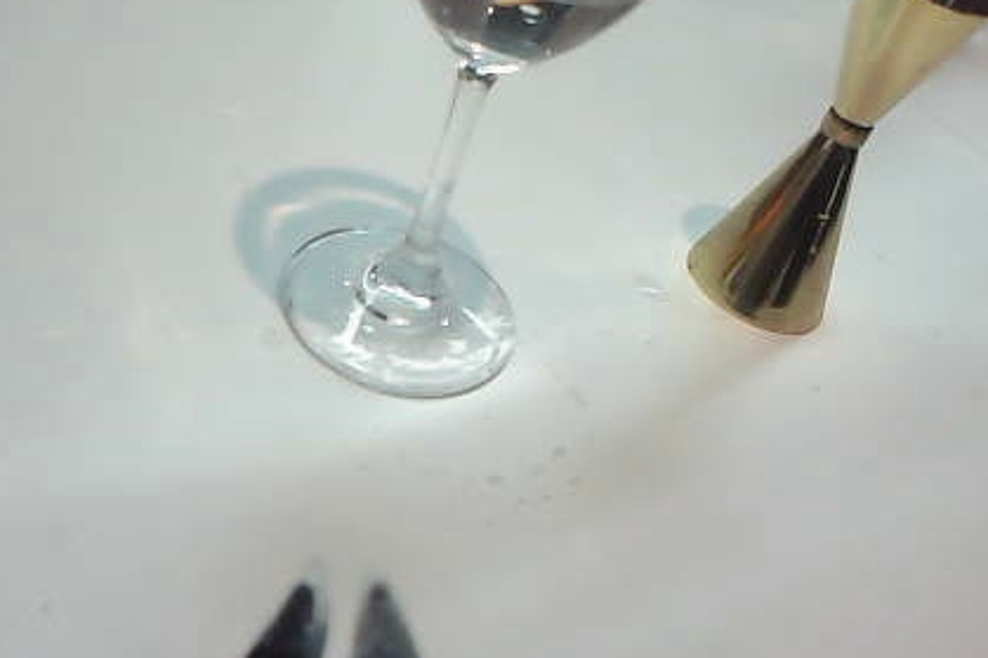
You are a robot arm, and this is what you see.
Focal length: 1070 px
the jigger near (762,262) left/right of gripper	Right.
the jigger forward offset from the gripper tips along the gripper's axis	0.249m.
